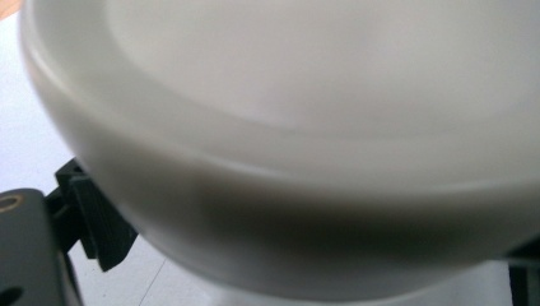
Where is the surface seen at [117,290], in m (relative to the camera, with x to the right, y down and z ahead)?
(-0.089, 0.080, 0.160)

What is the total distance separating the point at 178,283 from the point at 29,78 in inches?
9.40

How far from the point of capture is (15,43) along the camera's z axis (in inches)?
10.96

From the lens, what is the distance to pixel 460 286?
16.7 centimetres

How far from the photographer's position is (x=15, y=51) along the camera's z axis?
0.892 feet

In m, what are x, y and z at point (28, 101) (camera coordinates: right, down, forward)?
(-0.209, -0.045, 0.237)

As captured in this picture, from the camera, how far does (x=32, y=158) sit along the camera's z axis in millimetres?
206

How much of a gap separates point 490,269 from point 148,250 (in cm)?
21.6

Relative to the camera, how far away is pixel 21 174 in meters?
0.199

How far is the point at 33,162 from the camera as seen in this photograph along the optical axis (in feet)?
0.670

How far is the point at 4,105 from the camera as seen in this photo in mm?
233

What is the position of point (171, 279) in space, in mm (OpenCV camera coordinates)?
(-59, 75, 164)

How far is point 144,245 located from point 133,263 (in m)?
0.012

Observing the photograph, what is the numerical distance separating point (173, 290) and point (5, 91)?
236 millimetres

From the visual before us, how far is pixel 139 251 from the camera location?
17.2 cm

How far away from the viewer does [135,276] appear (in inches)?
6.46

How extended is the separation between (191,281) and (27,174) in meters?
0.147
